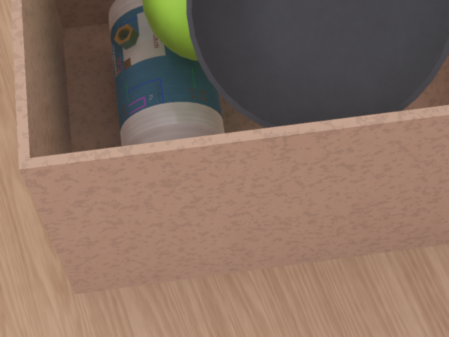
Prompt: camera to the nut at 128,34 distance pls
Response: 60.1 centimeters.

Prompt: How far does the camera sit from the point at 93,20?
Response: 67.0 centimeters.

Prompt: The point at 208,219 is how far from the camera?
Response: 51.7 centimeters.

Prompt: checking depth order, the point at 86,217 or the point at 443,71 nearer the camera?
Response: The point at 86,217.

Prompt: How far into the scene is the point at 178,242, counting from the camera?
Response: 54.0 centimeters.

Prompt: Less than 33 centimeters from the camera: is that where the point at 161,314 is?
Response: No.

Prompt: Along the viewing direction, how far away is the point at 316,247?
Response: 57.6 centimeters.

